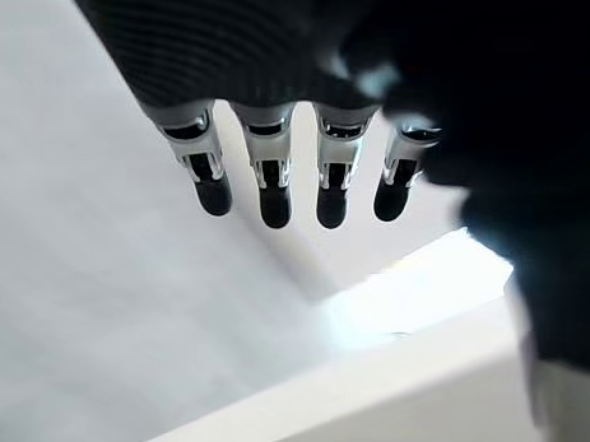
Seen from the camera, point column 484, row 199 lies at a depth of 0.07 m.
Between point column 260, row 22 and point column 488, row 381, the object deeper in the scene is point column 488, row 381.
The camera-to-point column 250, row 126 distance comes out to 0.16 m.
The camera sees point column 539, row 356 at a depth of 0.08 m.
